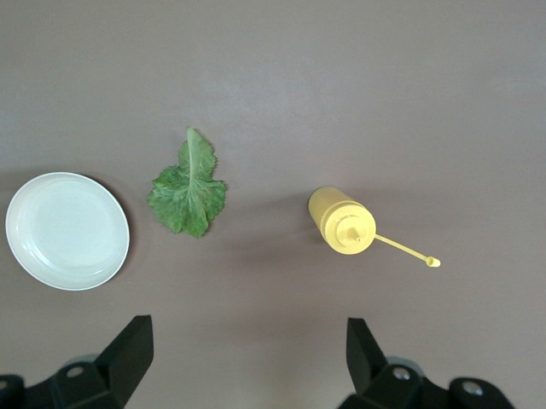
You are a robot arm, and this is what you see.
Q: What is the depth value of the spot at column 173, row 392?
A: 615 millimetres
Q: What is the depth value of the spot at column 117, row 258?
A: 553 millimetres
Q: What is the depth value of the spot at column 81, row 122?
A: 524 millimetres
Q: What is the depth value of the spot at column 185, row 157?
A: 530 millimetres
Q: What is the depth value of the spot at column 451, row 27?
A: 501 millimetres
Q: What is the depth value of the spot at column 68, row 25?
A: 498 millimetres
